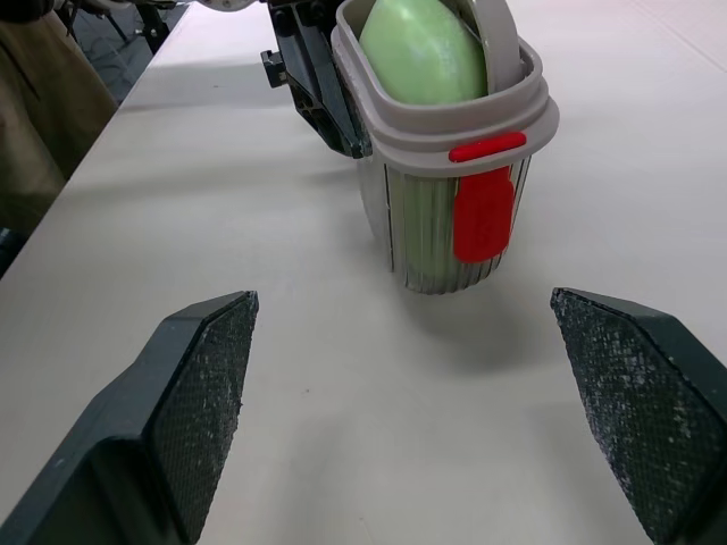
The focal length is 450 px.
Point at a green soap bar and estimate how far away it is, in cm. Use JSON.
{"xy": [427, 61], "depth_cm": 12.0}
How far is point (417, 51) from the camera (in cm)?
12.1
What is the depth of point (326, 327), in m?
0.152
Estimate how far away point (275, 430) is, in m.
0.124
